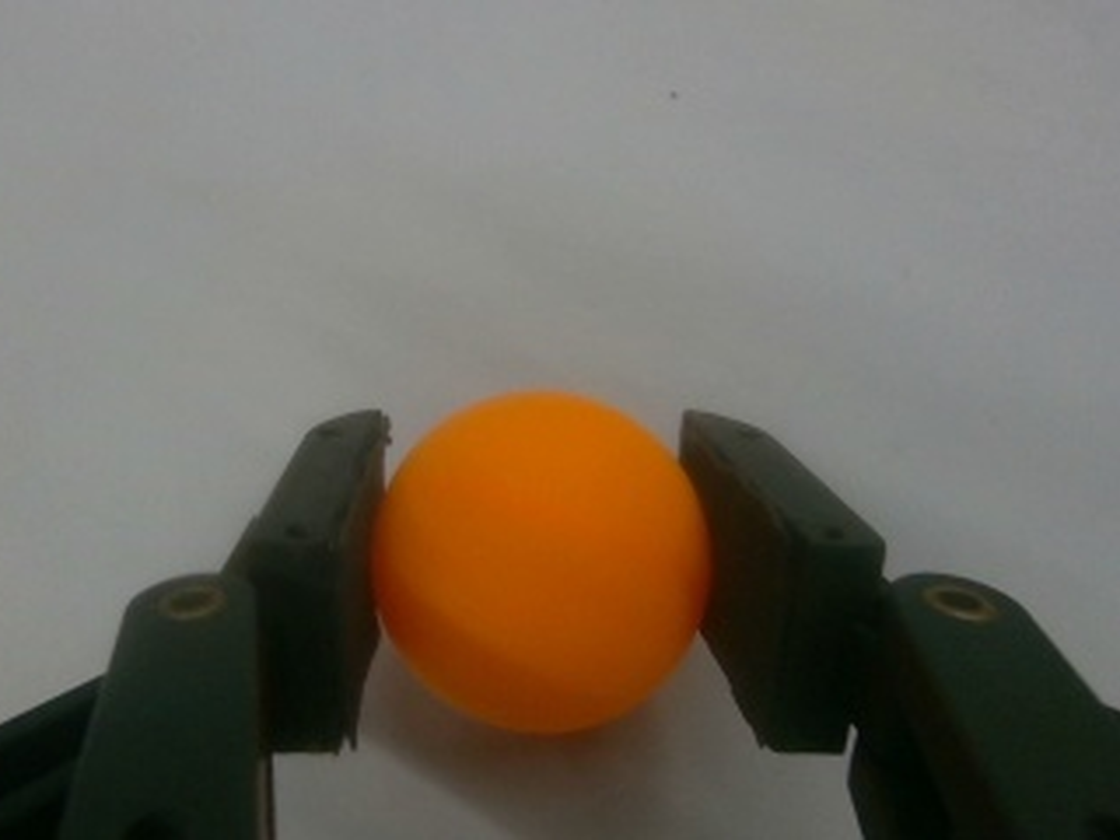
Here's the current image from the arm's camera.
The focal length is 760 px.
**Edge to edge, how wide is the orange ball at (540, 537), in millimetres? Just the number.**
36

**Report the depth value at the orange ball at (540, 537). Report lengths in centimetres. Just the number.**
7.5

